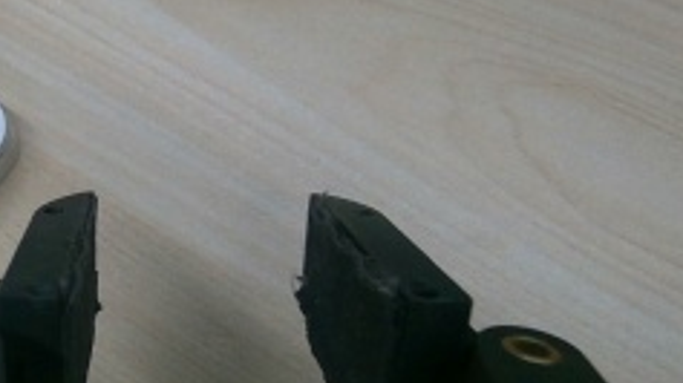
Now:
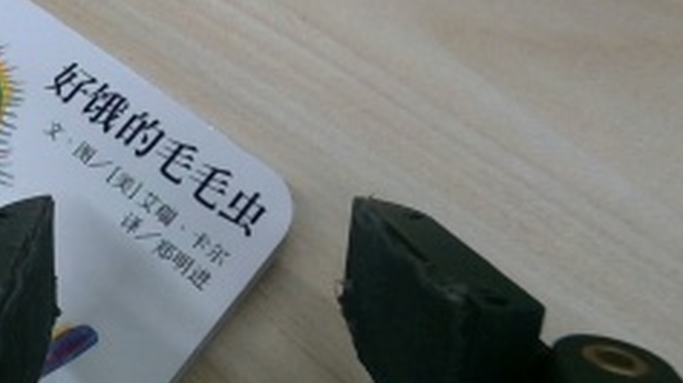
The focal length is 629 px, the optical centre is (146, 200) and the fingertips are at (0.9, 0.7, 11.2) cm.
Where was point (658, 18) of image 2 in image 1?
out of view
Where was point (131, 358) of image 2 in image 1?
out of view
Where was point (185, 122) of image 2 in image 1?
out of view
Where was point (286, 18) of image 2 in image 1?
out of view
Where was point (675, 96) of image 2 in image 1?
[324, 29]
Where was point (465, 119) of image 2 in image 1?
[165, 55]
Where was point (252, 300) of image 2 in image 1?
out of view
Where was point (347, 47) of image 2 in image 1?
[72, 3]
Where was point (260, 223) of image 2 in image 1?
out of view
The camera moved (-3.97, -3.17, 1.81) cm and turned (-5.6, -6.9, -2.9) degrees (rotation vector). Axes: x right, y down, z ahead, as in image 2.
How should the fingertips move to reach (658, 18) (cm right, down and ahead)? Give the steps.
Match in image 1: out of view, so can't triangulate
Depth ≈ 12.5 cm
Right of the camera ≈ 10.3 cm
Down from the camera ≈ -3.7 cm
From the fingertips = (right, down, depth) − fingertips = (10.3, -3.7, 12.5) − (0.9, 0.7, 11.2) = (9.4, -4.4, 1.3) cm
Between the fingers? no
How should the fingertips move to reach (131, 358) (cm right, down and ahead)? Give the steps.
Match in image 1: out of view, so can't triangulate
Depth ≈ 11.8 cm
Right of the camera = (x − centre x) × depth ÷ focal length = (131 − 146) × 11.8 ÷ 629 = -0.3 cm
Down from the camera = (y − centre y) × depth ÷ focal length = (358 − 200) × 11.8 ÷ 629 = 3.0 cm
From the fingertips = (right, down, depth) − fingertips = (-0.3, 3.0, 11.8) − (0.9, 0.7, 11.2) = (-1.2, 2.3, 0.6) cm
Between the fingers? no
